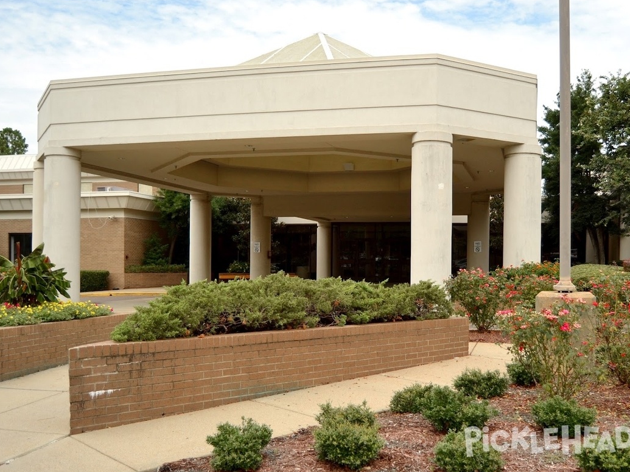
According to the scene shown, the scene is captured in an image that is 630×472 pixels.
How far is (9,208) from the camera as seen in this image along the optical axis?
33.1m

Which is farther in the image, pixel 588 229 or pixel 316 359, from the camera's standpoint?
pixel 588 229

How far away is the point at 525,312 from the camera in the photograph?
270 inches

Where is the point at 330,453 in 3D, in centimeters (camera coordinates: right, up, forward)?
(12, -175, 494)

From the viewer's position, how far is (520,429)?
572cm

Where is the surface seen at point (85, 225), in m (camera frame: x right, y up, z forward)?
(-11.86, 0.55, 31.81)

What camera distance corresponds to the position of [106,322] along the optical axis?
459 inches

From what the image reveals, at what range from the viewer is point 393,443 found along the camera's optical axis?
5495 millimetres

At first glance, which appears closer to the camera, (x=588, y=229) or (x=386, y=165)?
(x=386, y=165)

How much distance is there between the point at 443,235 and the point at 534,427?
27.8 ft

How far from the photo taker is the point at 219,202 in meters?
36.7

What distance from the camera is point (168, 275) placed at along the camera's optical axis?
32534 mm

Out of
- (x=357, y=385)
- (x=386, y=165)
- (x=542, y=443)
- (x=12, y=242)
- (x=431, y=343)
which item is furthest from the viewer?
(x=12, y=242)

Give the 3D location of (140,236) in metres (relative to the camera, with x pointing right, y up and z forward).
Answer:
(-9.27, -0.05, 32.66)

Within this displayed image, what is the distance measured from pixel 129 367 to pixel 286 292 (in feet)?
8.34

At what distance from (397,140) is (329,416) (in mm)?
10825

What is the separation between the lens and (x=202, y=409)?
715 cm

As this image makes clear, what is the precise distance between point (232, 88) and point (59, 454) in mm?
10837

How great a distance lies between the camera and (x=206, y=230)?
1048 inches

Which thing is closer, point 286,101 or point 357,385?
point 357,385

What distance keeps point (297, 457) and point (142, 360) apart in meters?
2.30

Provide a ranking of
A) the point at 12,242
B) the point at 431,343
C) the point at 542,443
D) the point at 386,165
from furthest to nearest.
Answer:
the point at 12,242 → the point at 386,165 → the point at 431,343 → the point at 542,443

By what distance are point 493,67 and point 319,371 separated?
989 cm
